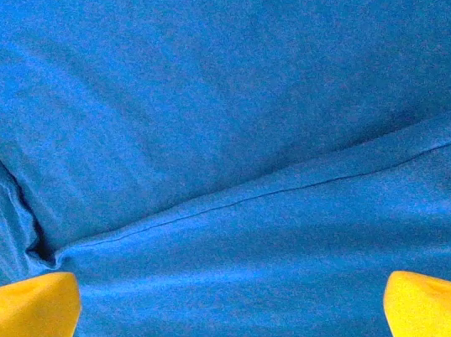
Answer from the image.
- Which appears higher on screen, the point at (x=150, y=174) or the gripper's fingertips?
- The point at (x=150, y=174)
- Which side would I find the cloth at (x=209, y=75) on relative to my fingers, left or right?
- Left
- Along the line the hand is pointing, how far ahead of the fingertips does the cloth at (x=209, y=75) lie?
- Roughly 4.1 in
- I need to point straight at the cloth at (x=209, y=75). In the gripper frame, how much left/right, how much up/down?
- Left 0.4 in / up 1.6 in
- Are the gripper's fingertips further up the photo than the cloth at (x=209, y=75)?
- No
